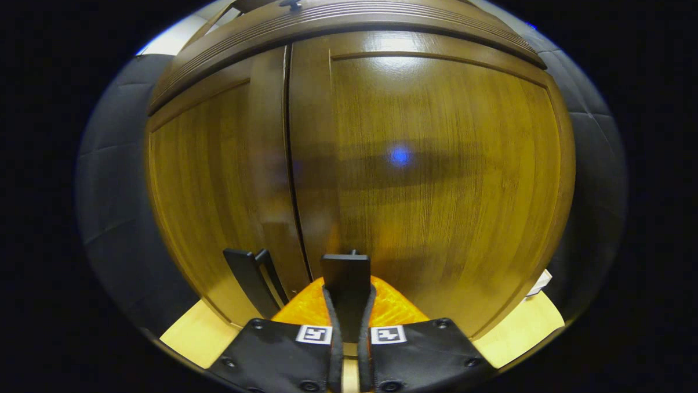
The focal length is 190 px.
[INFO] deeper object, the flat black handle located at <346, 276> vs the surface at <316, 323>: The flat black handle located at <346, 276>
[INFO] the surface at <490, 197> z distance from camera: 108mm
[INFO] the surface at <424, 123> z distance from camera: 104mm
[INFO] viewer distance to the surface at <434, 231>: 124mm
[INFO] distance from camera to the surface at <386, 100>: 104mm
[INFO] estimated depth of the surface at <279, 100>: 112mm
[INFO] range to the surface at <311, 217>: 135mm
